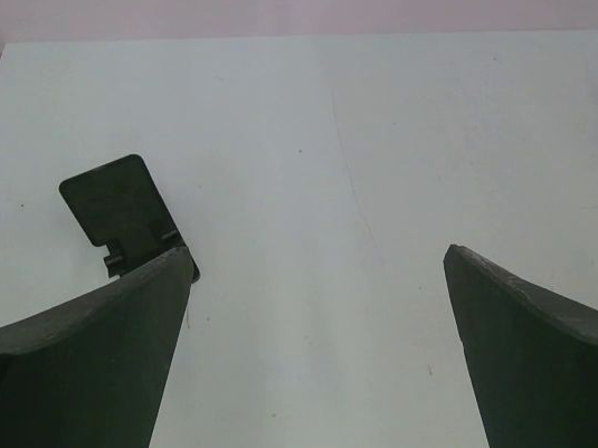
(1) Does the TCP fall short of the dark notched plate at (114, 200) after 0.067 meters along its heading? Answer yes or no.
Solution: Yes.
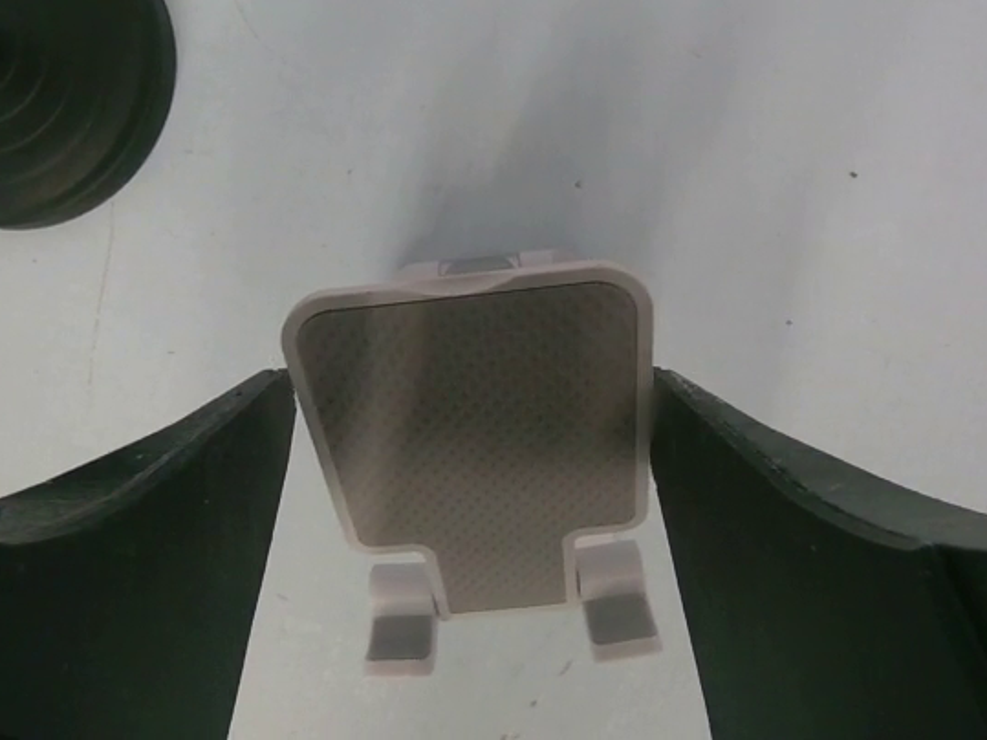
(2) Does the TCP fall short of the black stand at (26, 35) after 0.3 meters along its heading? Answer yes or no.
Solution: No.
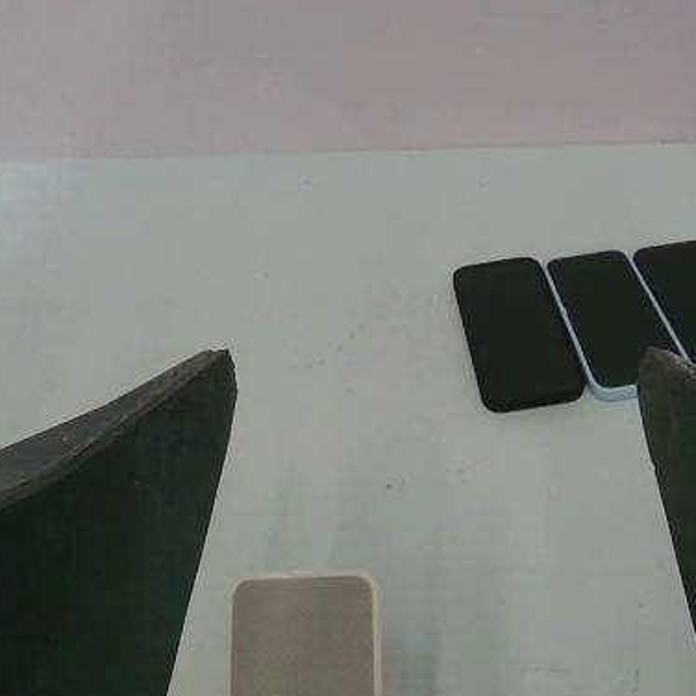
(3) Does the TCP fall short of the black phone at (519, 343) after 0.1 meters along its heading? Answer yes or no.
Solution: Yes.
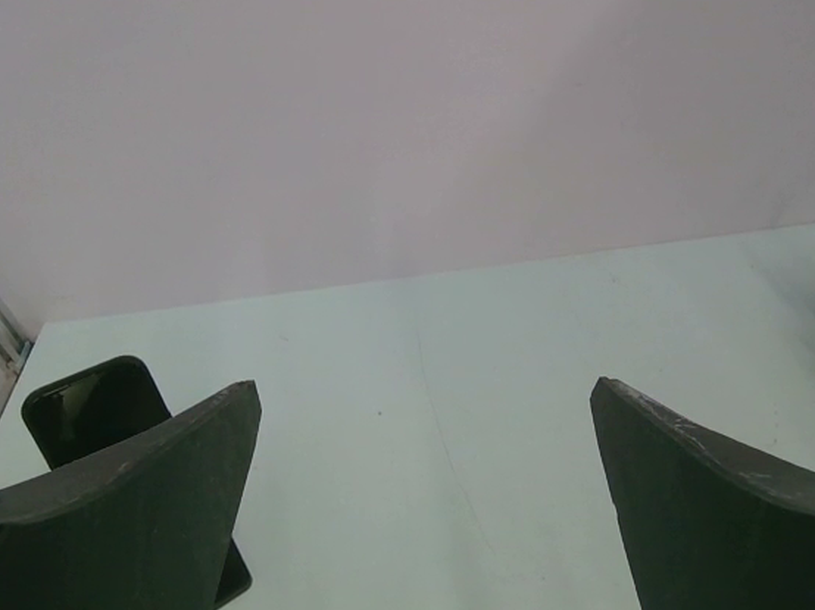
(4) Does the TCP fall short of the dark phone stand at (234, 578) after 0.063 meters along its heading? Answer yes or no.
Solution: No.
